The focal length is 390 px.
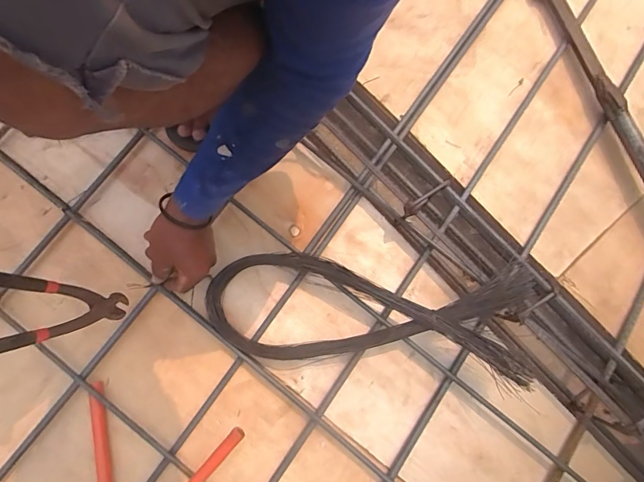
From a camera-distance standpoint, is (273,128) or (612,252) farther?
(612,252)

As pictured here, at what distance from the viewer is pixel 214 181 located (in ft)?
1.38

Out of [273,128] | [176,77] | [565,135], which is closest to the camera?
[176,77]

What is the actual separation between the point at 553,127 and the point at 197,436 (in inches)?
25.57

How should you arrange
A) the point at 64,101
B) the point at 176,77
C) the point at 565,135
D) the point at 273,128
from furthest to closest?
the point at 565,135 → the point at 273,128 → the point at 176,77 → the point at 64,101

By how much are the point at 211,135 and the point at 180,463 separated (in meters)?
0.40

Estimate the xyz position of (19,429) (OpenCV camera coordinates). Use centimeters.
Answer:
(-39.5, 24.7, 51.5)

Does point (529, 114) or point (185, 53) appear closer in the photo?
point (185, 53)

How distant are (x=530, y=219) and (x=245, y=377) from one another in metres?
0.44

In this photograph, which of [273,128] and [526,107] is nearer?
[273,128]

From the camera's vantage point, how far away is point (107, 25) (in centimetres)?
16.2

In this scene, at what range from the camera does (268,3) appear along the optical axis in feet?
0.79

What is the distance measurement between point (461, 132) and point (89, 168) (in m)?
0.55

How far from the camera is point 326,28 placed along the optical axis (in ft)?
0.85

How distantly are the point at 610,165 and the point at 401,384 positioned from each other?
43.8cm

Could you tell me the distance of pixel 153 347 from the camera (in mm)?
531

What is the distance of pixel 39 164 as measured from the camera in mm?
585

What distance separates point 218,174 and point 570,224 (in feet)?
1.57

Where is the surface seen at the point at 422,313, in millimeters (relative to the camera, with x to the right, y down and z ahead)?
(122, 88, 476)

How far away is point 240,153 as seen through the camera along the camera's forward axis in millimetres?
403

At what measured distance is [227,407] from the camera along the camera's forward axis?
0.51 meters

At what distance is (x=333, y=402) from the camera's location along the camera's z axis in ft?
1.68

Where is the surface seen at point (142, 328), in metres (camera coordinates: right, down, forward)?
(-0.242, 0.118, 0.533)
